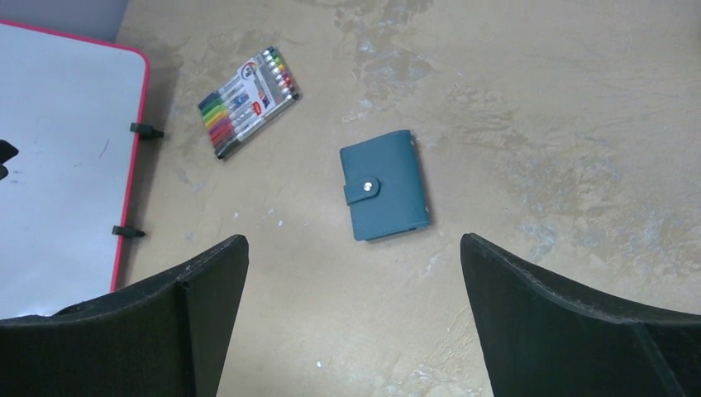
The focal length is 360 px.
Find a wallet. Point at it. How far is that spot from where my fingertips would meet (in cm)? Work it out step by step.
Where the fingertips would meet: at (353, 241), depth ≈ 15.0 cm
Wallet: at (383, 189), depth ≈ 36.6 cm
Ahead = object depth - fingertip depth = 36.6 - 15.0 = 21.6 cm
Right of the fingertips ≈ 2.8 cm
Down from the fingertips ≈ -3.0 cm
Total distance = √(ahead² + right² + down²) = √(21.6² + 2.8² + (-3.0)²) = 22.0 cm
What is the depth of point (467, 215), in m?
0.345
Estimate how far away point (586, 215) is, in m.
0.305
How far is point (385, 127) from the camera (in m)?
0.399
